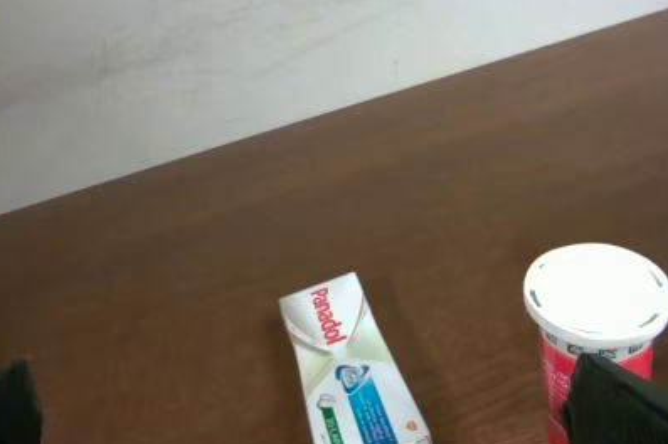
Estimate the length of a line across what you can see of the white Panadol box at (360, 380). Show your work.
Real size ≈ 4.7 cm
Edge pixels: (307, 400), (396, 368)
Size in the image = √((396 - 307)² + (400 - 368)²) = 95 px
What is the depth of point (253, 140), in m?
0.62
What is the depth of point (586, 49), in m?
0.57
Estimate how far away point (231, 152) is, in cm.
60.7
